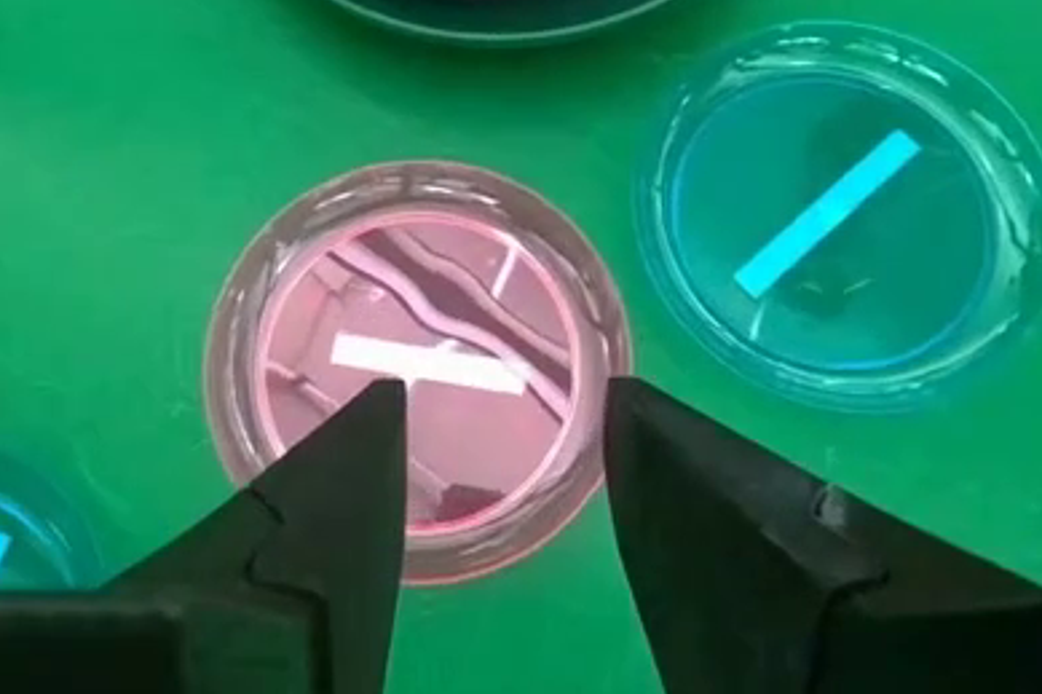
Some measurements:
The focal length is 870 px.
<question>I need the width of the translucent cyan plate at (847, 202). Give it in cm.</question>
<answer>15.7 cm</answer>
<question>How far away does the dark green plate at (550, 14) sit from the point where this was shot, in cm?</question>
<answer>35.0 cm</answer>
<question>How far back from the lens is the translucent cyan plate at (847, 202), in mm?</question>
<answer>345 mm</answer>
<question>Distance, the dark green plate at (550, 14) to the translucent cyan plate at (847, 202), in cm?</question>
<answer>14.1 cm</answer>
